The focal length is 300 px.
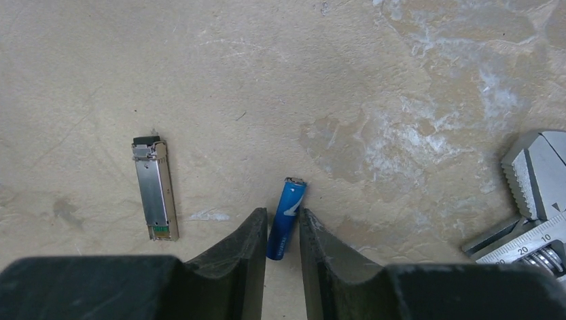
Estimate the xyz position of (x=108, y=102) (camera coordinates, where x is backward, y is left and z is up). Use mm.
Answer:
(-161, 95, 31)

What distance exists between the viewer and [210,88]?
0.150 metres

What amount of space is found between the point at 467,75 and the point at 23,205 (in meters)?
0.258

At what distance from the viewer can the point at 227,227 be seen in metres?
0.161

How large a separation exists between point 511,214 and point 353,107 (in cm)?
8.9

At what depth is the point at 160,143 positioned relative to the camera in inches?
6.03

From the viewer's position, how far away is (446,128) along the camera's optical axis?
13.4 cm

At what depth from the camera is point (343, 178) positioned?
0.478 feet

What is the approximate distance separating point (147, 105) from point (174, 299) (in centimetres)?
14.7

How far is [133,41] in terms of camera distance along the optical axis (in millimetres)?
153

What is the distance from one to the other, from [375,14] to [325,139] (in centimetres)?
6.0

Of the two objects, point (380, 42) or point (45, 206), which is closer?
point (380, 42)

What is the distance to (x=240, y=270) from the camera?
0.072 m

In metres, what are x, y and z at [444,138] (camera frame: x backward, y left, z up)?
(-0.134, -0.075, 0.010)

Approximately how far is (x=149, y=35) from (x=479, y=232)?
0.190 meters

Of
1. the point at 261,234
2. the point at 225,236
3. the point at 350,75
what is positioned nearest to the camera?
the point at 261,234

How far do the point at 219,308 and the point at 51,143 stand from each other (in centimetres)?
17.9

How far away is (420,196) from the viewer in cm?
14.1

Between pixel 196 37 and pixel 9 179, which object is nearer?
pixel 196 37

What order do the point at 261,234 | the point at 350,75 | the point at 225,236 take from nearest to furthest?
the point at 261,234 < the point at 350,75 < the point at 225,236

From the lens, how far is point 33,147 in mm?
175

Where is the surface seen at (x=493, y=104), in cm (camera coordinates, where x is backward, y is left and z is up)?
(-12.9, -9.3, 2.4)
